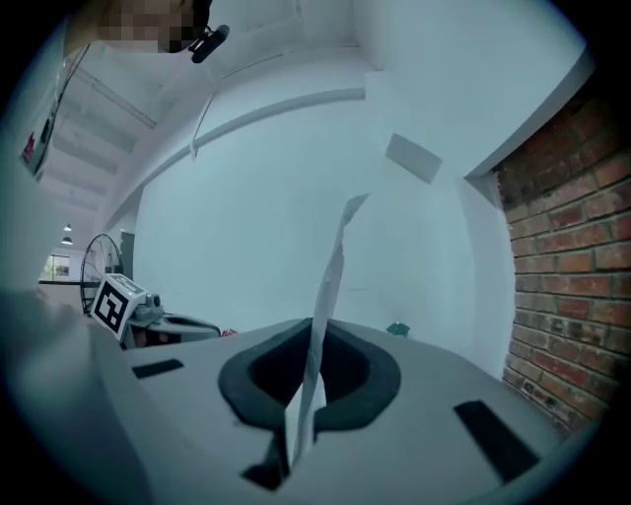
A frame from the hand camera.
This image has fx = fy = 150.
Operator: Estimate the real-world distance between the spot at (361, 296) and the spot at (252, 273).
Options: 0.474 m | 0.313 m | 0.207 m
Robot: 0.474 m
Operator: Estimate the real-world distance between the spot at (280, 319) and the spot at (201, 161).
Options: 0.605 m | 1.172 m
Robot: 1.172 m
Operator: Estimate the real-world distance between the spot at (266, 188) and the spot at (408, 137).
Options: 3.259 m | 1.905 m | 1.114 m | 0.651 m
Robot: 0.651 m
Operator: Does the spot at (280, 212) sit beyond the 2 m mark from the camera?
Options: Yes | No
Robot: No
